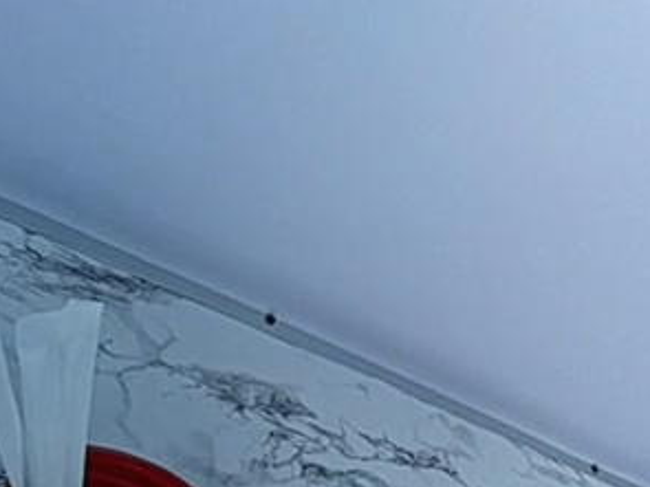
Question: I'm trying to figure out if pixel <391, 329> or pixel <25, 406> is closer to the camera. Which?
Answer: It's pixel <25, 406>.

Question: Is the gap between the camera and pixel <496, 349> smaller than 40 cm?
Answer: No.

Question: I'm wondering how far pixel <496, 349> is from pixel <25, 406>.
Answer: 51.5 cm or so.

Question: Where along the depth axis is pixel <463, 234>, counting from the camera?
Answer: Looks like 58.5 cm.

